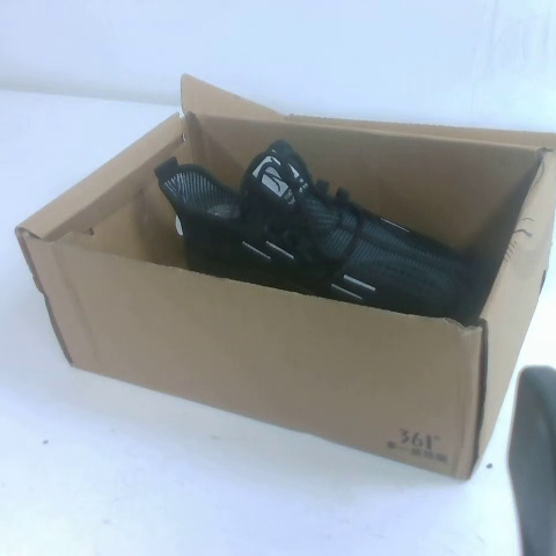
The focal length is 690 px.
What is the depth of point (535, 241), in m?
0.461
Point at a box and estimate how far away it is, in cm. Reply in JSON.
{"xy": [405, 388], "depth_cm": 40.1}
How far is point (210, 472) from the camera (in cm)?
45.1
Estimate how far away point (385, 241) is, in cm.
52.4
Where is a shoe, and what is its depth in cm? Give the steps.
Pixel: (283, 234)
Opposite edges: (162, 190), (447, 248)
Size in the image = √((447 - 162)² + (248 - 190)²) = 291 px
True size ≈ 22.9 cm
Distance = focal length · true size / size in the image = 690 · 22.9 / 291 = 54.3 cm
